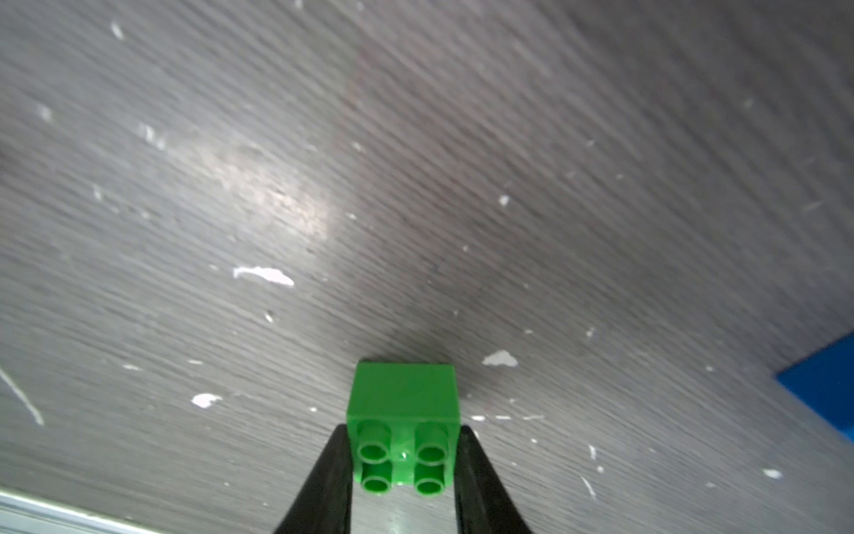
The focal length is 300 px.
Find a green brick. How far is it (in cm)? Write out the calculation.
Position in the image: (404, 399)
Opposite edges: (347, 427), (459, 430)
Apparent span = √((459 - 347)² + (430 - 427)²) = 112 px
Real span ≈ 3.2 cm
Depth = focal length · real span / apparent span = 300 · 3.2 / 112 = 8.6 cm
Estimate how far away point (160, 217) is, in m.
0.074
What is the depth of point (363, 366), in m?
0.095
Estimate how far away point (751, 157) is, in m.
0.065
